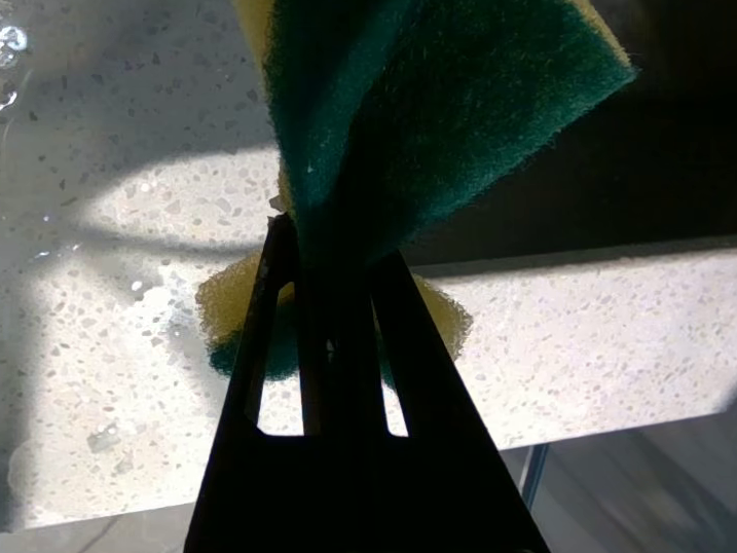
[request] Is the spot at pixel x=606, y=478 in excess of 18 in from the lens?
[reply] Yes.
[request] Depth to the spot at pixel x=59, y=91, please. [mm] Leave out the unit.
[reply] 187
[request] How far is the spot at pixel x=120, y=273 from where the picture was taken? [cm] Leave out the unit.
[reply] 22.0
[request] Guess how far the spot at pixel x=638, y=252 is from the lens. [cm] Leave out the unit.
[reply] 30.8
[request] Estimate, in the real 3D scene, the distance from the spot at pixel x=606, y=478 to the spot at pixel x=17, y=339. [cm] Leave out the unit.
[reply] 76.6
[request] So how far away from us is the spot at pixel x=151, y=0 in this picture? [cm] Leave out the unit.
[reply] 18.5
